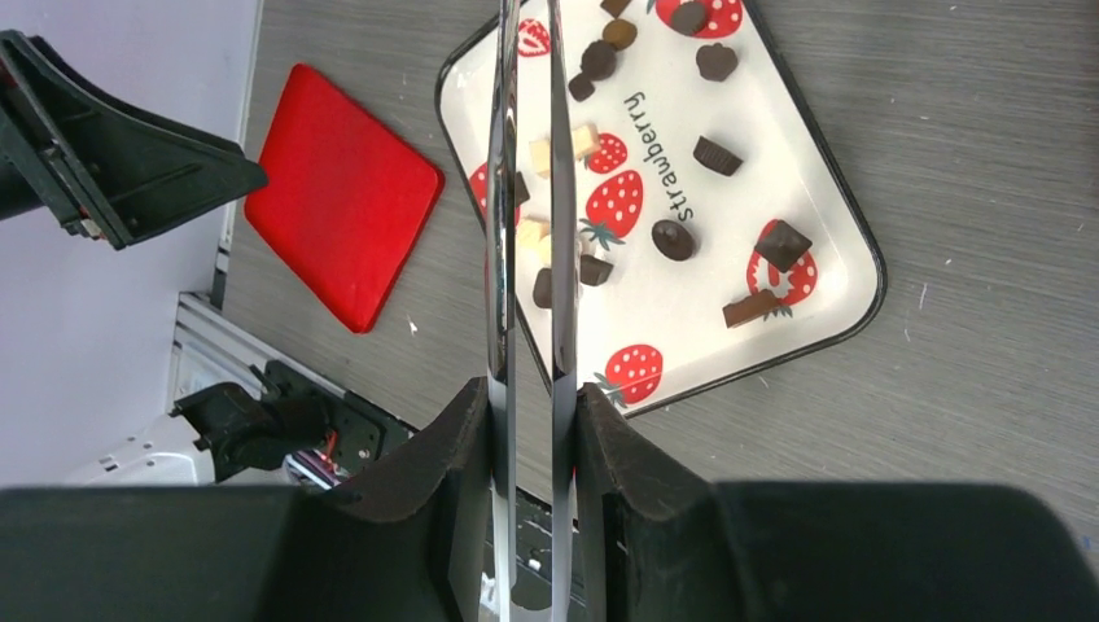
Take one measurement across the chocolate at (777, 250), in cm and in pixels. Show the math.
True size ≈ 2.6 cm
Endpoints: (768, 261), (796, 231)
Size in pixels = √((796 - 768)² + (261 - 231)²) = 41 px
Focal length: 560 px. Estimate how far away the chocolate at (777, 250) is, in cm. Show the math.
Depth = focal length × true size / size in pixels = 560 × 2.6 / 41 = 35.5 cm
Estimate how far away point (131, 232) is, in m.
0.292
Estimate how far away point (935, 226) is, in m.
0.349
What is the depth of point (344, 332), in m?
0.623
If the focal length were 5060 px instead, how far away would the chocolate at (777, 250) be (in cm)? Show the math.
Depth = focal length × true size / size in pixels = 5060 × 2.6 / 41 = 320.9 cm
